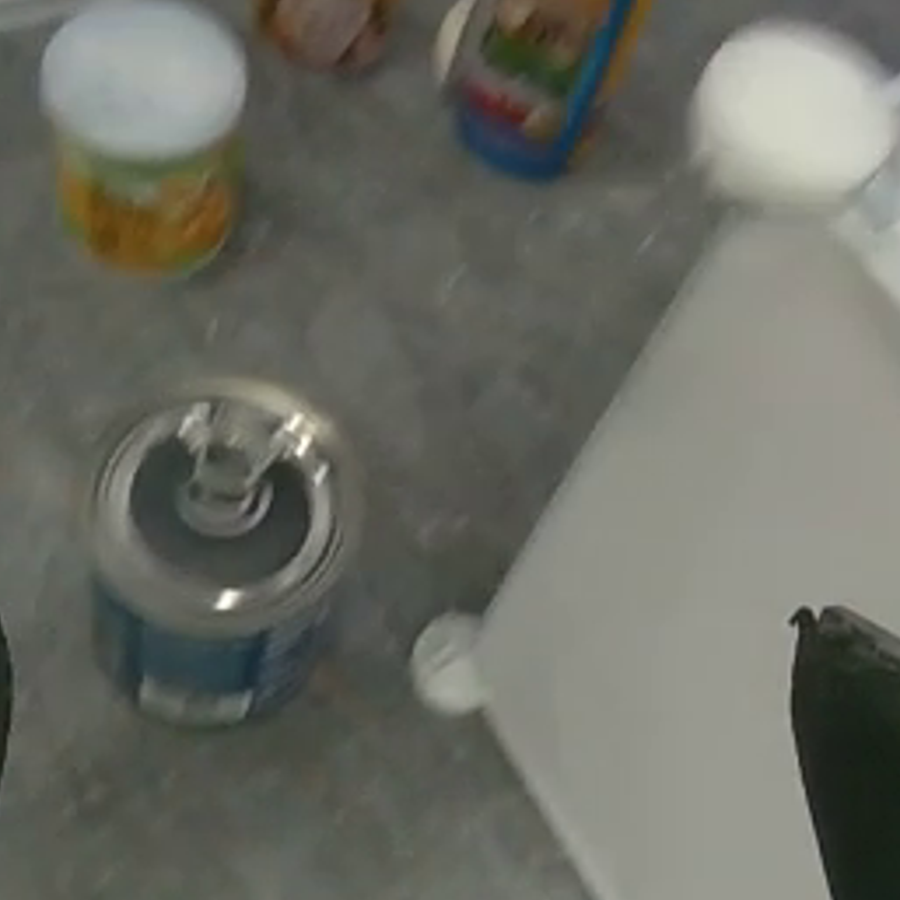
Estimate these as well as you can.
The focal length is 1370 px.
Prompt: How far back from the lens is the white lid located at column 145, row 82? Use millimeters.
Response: approx. 508mm

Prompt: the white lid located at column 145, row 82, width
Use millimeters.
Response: approx. 74mm

